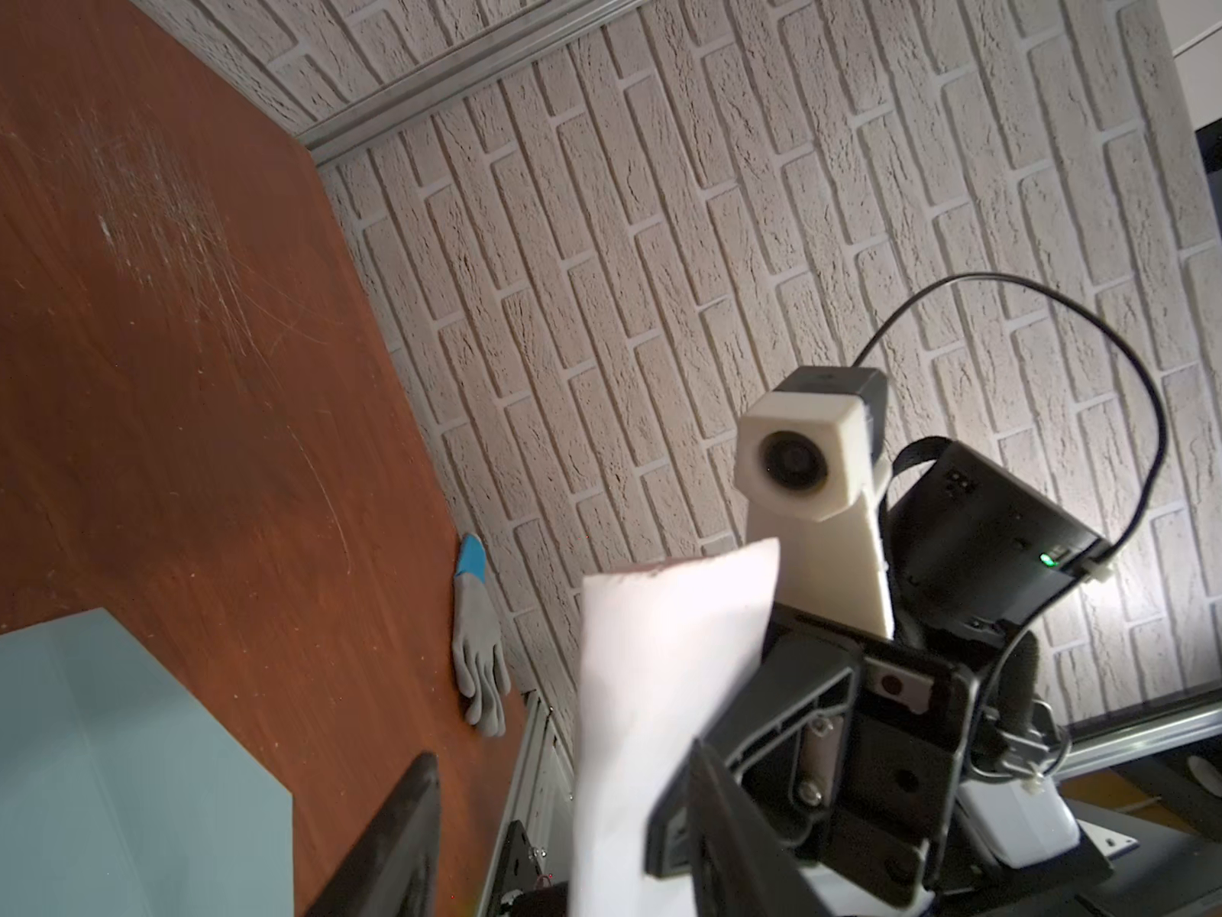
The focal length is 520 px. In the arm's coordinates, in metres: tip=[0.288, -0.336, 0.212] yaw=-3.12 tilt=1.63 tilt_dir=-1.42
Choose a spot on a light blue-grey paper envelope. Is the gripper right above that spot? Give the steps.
Light blue-grey paper envelope: at (53, 788)
Going straight down, the gripper lands: left of the image
Error right in the image ≈ -0.001 m
Error up in the image ≈ 0.072 m
Image right, in the arm's axes = (cos(yaw), sin(yaw)) = (cos(-3.12), sin(-3.12)) = (-1.000, -0.022)
Image up, in the arm's axes = (-sin(yaw), cos(yaw)) = (0.022, -1.000)
Move = error right * image right + error up * image up = -0.001 * (-1.000, -0.022) + 0.072 * (0.022, -1.000) = (0.003, -0.072) m
New position = tip + move = (0.288, -0.336) + (0.003, -0.072) = (0.291, -0.408) m
Distance to move = sqrt(0.003^2 + (-0.072)^2) = 0.072 m
Lined up (within 0.02 m)? 0.072 >= 0.02, so no
